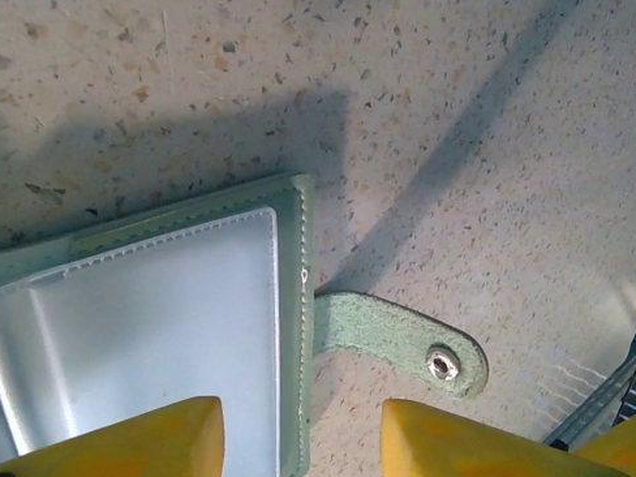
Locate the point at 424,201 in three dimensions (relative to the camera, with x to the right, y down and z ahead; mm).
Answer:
(35, -12, 172)

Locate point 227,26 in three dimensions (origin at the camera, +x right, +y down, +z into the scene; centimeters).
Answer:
(-1.8, -4.2, 10.0)

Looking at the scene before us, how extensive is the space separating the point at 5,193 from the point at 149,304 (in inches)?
1.33

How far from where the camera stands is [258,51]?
10.7cm

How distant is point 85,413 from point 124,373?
1.1 centimetres

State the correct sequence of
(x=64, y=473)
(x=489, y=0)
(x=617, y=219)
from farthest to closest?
(x=617, y=219) → (x=489, y=0) → (x=64, y=473)

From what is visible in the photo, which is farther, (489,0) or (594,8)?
(594,8)

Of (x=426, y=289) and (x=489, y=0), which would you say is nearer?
(x=489, y=0)

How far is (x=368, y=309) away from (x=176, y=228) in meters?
0.069

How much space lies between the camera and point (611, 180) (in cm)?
30.0

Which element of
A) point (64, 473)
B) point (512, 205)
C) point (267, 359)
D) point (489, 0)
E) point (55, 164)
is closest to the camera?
point (64, 473)

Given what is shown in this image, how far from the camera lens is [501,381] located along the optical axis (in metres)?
0.292

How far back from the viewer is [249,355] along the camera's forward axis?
127 millimetres

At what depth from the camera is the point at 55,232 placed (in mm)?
91

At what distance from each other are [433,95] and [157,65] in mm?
90

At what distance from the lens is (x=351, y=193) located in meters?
0.144

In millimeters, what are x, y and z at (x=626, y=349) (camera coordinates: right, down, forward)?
(313, 113, 525)

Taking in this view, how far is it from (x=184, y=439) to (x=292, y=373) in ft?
0.238

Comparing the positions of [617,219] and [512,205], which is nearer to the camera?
[512,205]

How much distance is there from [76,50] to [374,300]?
99 millimetres

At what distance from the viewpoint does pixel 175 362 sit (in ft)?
0.366

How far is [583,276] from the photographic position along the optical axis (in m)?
0.330

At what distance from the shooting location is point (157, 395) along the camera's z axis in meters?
0.111
